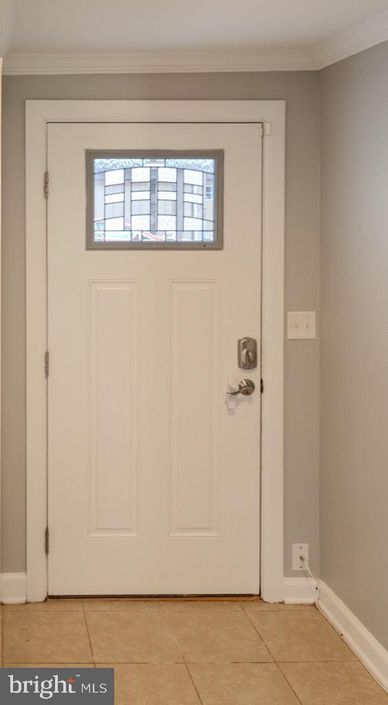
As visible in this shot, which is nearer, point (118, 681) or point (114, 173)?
point (118, 681)

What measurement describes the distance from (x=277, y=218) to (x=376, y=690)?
74.7 inches

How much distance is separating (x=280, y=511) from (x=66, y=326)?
48.5 inches

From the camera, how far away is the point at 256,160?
11.5ft

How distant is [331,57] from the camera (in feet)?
10.9

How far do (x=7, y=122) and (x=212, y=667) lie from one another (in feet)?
7.70

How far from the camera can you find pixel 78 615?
3.38 m

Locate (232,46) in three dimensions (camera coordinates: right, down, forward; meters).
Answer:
(0.16, -1.26, 3.35)

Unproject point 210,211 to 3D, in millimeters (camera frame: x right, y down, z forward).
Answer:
(70, -613, 3521)

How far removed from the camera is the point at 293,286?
3533mm

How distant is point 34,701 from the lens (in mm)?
2469

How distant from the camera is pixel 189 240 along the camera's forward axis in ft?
11.6

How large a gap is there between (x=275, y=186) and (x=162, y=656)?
196 cm

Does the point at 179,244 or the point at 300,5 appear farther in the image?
the point at 179,244

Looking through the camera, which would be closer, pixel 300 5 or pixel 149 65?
pixel 300 5

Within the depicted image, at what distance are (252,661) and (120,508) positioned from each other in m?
0.90

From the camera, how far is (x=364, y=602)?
308 cm

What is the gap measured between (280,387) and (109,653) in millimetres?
1291

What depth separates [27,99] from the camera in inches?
136

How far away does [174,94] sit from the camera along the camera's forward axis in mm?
3482

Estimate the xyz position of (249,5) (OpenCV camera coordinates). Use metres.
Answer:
(0.20, -1.23, 2.87)
